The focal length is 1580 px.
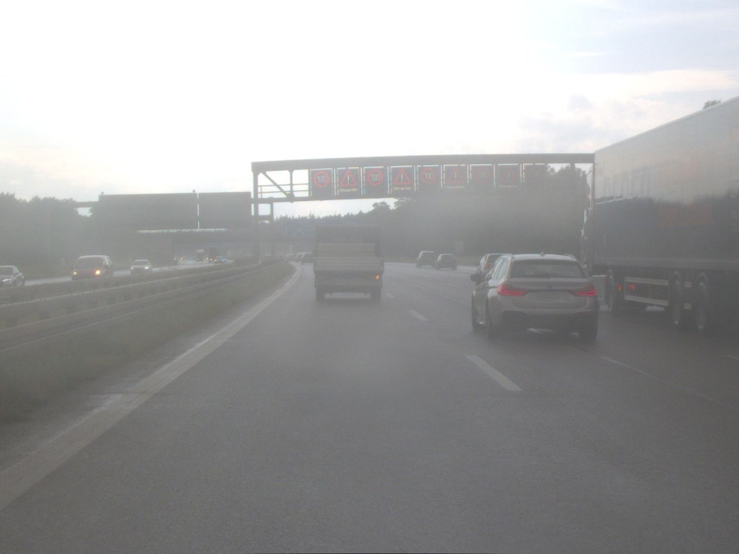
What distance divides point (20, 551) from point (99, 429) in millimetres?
5482

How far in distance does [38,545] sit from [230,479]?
244 centimetres

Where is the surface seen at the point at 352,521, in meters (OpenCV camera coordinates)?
(-0.10, 1.40, 9.10)

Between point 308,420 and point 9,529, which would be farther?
point 308,420

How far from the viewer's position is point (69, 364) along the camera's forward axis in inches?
728

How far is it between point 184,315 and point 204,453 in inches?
767

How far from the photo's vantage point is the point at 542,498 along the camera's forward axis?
9.86m

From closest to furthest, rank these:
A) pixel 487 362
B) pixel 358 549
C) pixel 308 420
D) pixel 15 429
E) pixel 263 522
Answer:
pixel 358 549
pixel 263 522
pixel 15 429
pixel 308 420
pixel 487 362

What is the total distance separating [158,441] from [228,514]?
12.4 feet

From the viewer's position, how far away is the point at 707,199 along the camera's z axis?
23771 millimetres

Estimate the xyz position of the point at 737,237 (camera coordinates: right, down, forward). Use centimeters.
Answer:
(550, -58, 2365)

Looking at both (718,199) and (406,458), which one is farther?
(718,199)

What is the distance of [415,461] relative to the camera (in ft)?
38.1

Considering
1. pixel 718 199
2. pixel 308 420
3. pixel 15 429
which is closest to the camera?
pixel 15 429

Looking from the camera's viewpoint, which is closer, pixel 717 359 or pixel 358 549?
pixel 358 549

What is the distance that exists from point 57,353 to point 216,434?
20.5 ft

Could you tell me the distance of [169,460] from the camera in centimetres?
1186

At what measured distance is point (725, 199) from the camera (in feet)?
77.8

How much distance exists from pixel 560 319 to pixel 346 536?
1626cm

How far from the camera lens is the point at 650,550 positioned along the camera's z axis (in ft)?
27.4

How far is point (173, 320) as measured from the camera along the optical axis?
95.7 ft

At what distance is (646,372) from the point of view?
2451 centimetres

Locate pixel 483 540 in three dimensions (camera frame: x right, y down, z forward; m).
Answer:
(0.61, 1.40, 8.45)
